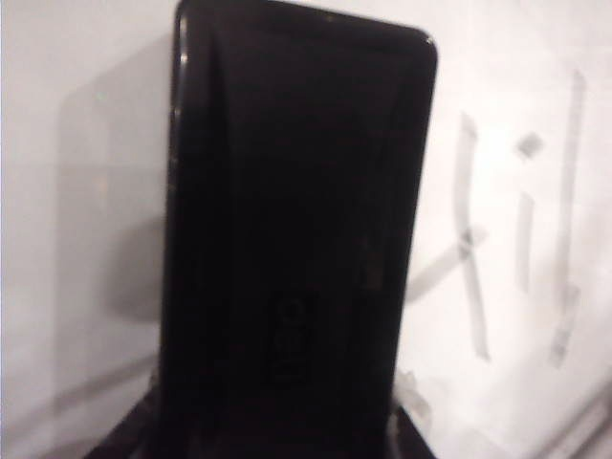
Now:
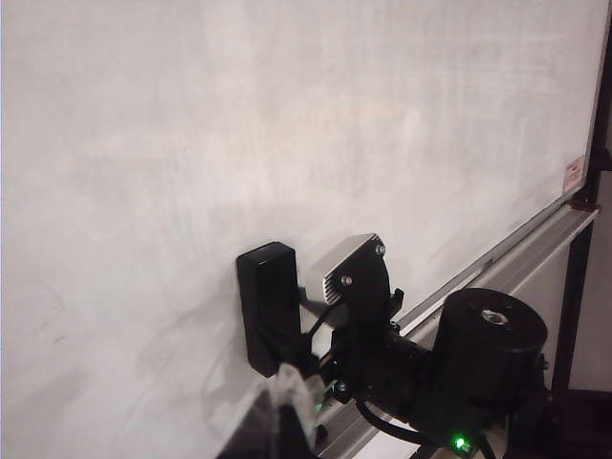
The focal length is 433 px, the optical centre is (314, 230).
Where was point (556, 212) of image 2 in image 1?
out of view
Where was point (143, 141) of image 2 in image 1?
out of view
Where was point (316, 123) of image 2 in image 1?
out of view
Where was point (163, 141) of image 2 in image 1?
out of view
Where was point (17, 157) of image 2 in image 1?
out of view
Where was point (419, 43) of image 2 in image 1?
out of view
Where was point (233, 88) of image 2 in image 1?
out of view
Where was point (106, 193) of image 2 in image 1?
out of view
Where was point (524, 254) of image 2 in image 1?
out of view
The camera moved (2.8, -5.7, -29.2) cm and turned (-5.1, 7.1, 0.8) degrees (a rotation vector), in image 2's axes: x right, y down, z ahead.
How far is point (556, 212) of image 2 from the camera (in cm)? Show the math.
Same point in image 1: out of view, so can't triangulate
Depth: about 85.6 cm
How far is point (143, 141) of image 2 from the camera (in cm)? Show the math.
Same point in image 1: out of view, so can't triangulate
Depth: about 29.9 cm
